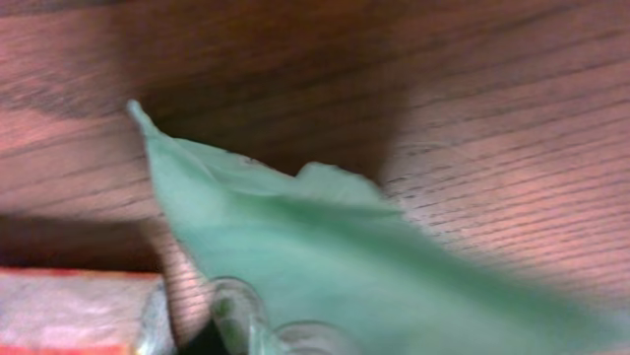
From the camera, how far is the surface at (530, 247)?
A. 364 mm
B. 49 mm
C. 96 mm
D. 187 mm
C
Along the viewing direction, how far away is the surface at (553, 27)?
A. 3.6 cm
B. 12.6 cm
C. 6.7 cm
C
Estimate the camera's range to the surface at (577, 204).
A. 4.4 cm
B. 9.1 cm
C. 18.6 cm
B
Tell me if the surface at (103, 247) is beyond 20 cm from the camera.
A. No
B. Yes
A
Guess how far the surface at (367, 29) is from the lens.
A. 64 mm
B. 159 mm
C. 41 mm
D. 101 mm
A
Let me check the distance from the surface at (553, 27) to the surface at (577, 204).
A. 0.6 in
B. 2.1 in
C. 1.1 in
B
